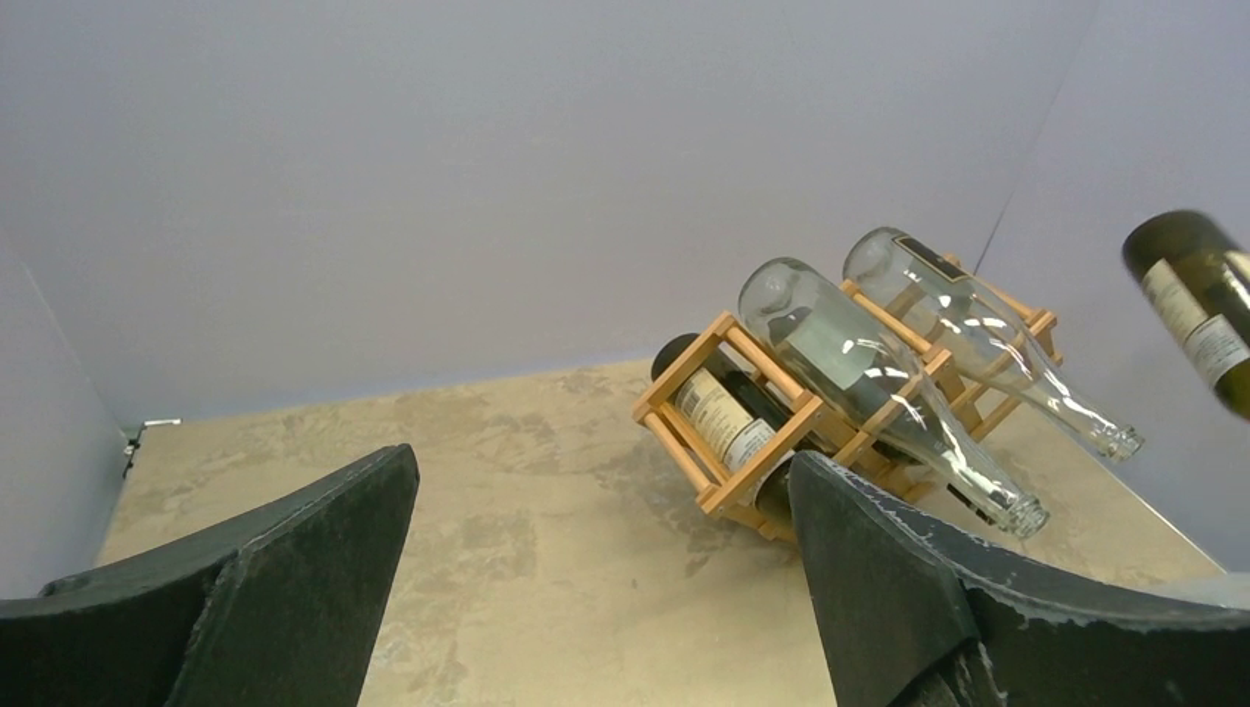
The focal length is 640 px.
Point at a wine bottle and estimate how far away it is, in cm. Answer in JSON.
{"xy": [957, 312], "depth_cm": 57.8}
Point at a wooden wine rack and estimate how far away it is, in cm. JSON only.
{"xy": [723, 486], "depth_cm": 49.4}
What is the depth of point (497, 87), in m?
0.631
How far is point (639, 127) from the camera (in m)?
0.701
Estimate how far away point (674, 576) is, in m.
0.626
